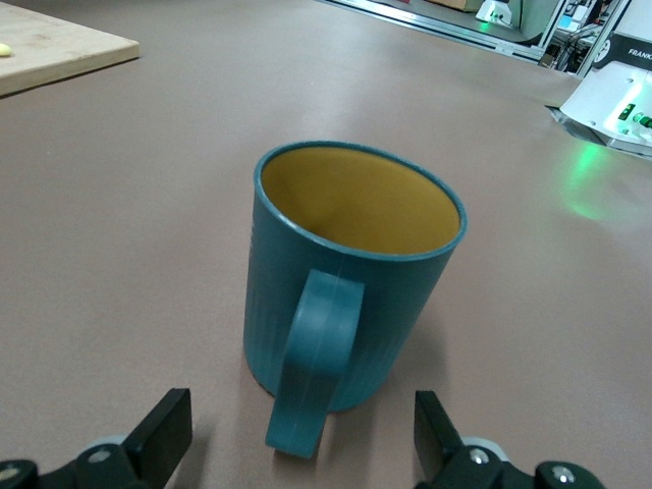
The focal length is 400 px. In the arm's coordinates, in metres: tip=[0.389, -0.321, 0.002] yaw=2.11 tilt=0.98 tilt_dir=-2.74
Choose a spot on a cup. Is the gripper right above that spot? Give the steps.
Cup: pixel (359, 229)
Going straight down, the gripper lands at: (304, 398)
Gap right in the image ≈ 0.018 m
Gap up in the image ≈ 0.072 m
Image right, in the arm's axes = (cos(yaw), sin(yaw)) = (cos(2.11), sin(2.11)) = (-0.513, 0.858)
Image up, in the arm's axes = (-sin(yaw), cos(yaw)) = (-0.858, -0.513)
Move = gap right * image right + gap up * image up = 0.018 * (-0.513, 0.858) + 0.072 * (-0.858, -0.513) = (-0.071, -0.021) m
New position = tip + move = (0.389, -0.321) + (-0.071, -0.021) = (0.318, -0.342) m
Length of the move = sqrt((-0.071)^2 + (-0.021)^2) = 0.074 m
Lined up (within 0.02 m)? 0.074 >= 0.02, so no
